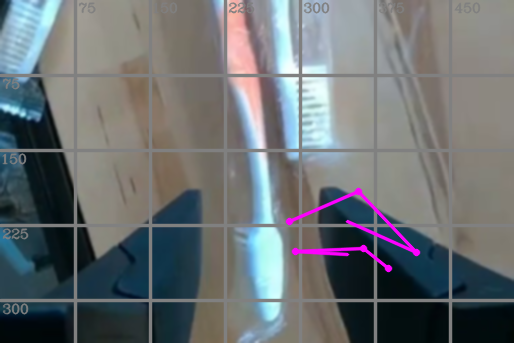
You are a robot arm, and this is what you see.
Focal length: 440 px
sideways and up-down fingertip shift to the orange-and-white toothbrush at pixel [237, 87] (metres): 0.006 left / 0.016 up
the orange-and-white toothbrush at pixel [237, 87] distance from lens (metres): 0.148
